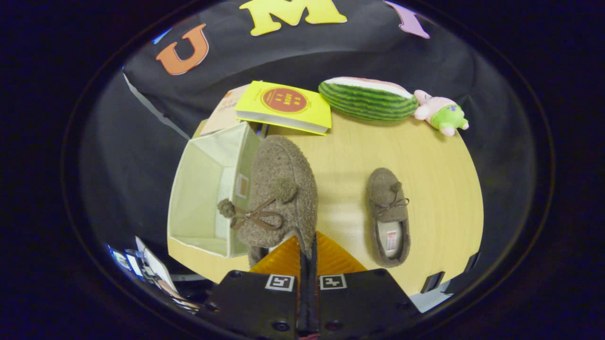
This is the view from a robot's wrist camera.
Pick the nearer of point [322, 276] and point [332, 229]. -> Point [322, 276]
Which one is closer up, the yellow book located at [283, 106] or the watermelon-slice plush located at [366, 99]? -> The watermelon-slice plush
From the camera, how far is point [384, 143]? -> 375 mm
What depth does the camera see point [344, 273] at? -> 65 mm
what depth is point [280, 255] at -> 95 mm
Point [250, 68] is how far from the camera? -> 453 mm
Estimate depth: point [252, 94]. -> 365 mm
